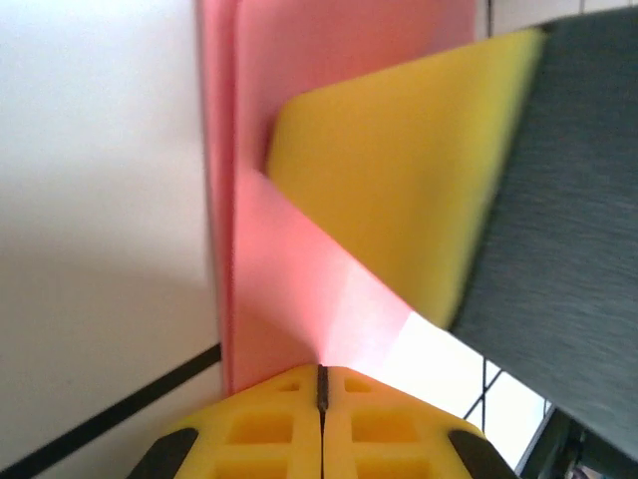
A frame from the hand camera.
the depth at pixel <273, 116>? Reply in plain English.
The depth is 0.076 m.

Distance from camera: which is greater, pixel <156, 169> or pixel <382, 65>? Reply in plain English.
Pixel <382, 65> is the more distant one.

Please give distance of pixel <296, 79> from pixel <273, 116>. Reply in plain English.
That's roughly 0.010 m.

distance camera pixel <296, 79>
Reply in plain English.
About 0.078 m.

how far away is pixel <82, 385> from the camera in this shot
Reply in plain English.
Looks like 0.061 m.

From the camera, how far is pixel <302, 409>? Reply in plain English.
It's roughly 0.070 m from the lens.

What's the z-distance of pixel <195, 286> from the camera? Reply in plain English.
It's about 0.072 m away.

